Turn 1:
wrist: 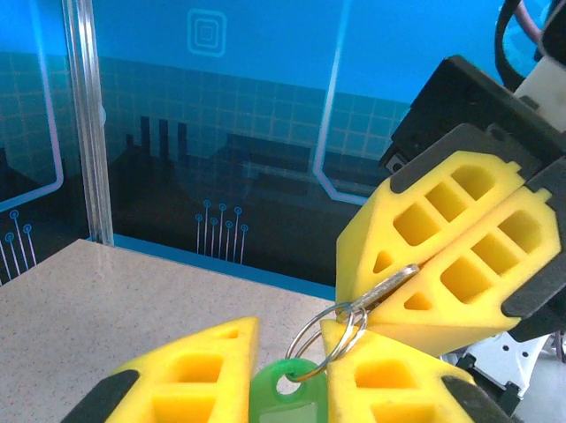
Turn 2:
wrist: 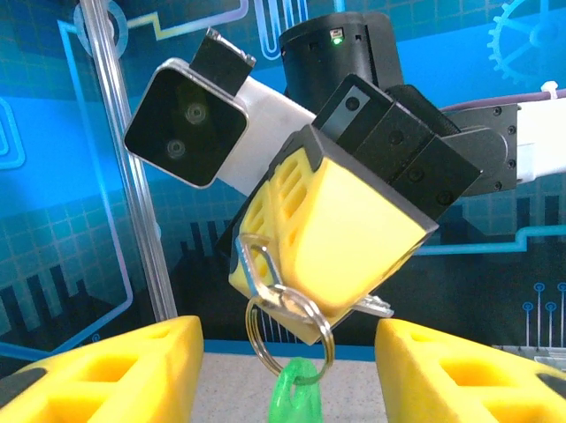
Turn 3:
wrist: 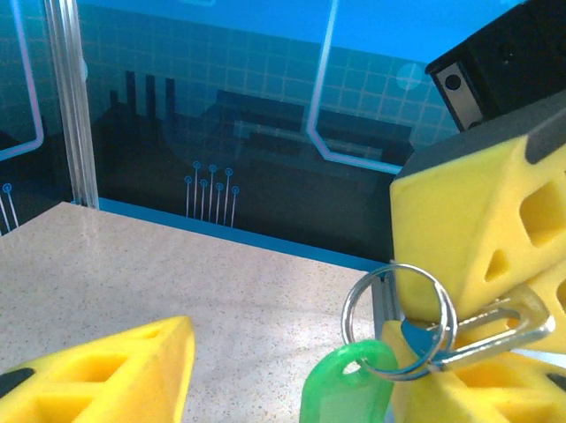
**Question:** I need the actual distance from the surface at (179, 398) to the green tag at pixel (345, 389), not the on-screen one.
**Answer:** 40 mm

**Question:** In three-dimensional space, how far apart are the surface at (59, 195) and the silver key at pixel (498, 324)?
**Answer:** 882 mm

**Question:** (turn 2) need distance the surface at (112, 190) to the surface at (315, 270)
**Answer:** 775 mm

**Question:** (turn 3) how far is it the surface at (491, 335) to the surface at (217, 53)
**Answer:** 674 mm

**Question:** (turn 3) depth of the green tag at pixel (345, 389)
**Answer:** 79 mm

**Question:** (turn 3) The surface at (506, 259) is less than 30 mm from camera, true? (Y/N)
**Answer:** N

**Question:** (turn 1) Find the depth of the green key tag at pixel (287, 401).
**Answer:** 75 mm

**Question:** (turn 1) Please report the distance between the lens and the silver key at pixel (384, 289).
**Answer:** 87 mm

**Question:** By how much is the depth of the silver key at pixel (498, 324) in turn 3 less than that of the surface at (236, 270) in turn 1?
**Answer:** 732 mm

